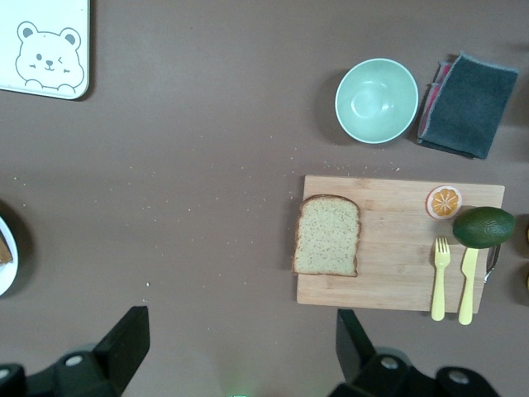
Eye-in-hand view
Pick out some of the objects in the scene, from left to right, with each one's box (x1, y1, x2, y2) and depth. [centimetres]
white bear tray: [0, 0, 90, 99]; 51.8 cm
white plate: [0, 218, 18, 295]; 58.1 cm
bread slice: [0, 232, 13, 265]; 57.0 cm
bread slice: [292, 194, 361, 277]; 53.4 cm
wooden cutting board: [297, 175, 504, 313]; 56.3 cm
mint green bowl: [335, 59, 418, 144]; 50.1 cm
dark blue cloth: [417, 53, 518, 159]; 49.4 cm
orange slice: [427, 185, 462, 219]; 52.6 cm
yellow fork: [431, 237, 450, 321]; 54.1 cm
green avocado: [453, 207, 516, 249]; 48.3 cm
yellow knife: [459, 248, 479, 325]; 54.7 cm

